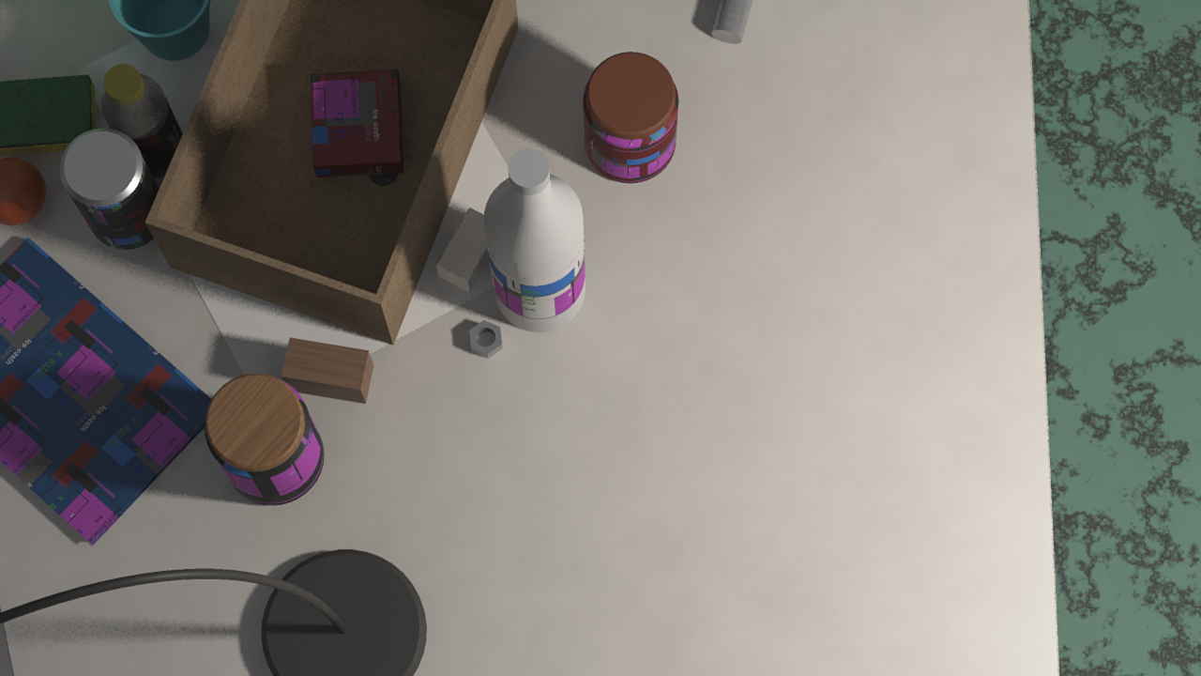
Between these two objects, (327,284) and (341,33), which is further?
(341,33)

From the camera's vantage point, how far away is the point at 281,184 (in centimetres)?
217.0

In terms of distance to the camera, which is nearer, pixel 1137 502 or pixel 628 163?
pixel 628 163

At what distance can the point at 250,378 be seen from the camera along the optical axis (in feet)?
6.542

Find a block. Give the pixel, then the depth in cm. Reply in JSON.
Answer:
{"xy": [327, 370], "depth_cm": 208.0}

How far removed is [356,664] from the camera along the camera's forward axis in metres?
2.046

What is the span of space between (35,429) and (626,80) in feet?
1.840

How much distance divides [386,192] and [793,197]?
0.343 metres

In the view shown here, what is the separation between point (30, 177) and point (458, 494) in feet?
1.443

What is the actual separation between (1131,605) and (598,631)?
1.042 meters

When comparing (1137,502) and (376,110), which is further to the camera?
(1137,502)

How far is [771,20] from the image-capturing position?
7.259 feet

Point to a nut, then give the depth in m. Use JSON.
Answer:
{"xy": [485, 329], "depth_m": 2.129}

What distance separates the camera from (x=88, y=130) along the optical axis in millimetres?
2161

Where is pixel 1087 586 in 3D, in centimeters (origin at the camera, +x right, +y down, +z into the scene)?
(55.3, 28.2, 292.3)

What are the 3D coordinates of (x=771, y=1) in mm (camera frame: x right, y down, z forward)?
(147, -290, 2217)

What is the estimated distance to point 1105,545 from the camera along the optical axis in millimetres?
2936

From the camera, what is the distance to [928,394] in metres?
2.122

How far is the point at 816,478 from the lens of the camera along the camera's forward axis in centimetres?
210.3
